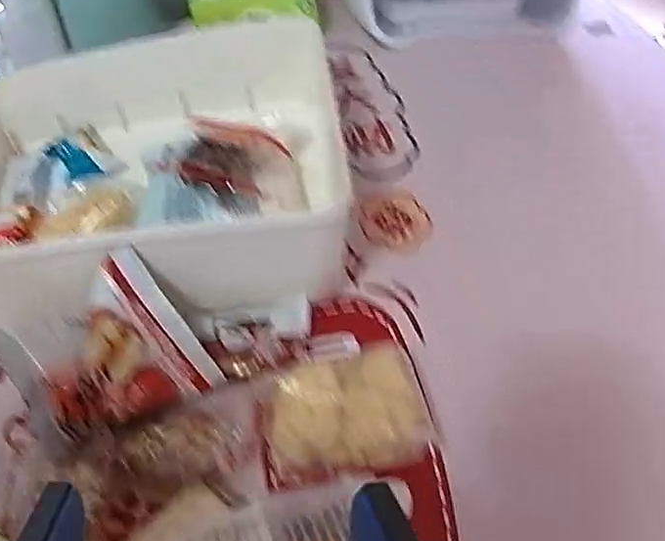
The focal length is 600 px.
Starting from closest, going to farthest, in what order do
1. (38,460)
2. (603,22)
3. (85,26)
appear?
(38,460)
(85,26)
(603,22)

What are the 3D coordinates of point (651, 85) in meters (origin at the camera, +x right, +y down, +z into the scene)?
(0.339, -0.196, 0.541)

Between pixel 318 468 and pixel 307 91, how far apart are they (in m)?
0.331

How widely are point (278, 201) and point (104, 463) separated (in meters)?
0.199

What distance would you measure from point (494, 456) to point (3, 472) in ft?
0.938

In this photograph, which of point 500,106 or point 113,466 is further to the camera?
point 500,106

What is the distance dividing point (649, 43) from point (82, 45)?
0.647 metres

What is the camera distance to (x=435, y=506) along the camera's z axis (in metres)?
0.288

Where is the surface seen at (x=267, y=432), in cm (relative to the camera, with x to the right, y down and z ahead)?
(-3.2, 8.2, 29.4)

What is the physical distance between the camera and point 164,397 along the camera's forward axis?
1.018ft

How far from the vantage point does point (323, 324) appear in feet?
1.198

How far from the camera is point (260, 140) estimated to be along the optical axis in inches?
16.70

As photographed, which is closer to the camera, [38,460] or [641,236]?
[38,460]

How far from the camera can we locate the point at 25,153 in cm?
51.1

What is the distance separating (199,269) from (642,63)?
539mm

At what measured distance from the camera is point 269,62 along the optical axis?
0.487 metres

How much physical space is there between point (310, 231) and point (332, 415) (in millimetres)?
96

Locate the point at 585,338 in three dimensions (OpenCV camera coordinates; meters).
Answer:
(0.160, 0.038, 0.350)

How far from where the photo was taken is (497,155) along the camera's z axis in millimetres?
466

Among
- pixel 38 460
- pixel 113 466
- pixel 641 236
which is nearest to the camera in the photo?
pixel 113 466

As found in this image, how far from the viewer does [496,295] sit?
1.230 feet

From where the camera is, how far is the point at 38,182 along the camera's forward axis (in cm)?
46.0

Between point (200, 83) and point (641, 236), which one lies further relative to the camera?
point (200, 83)
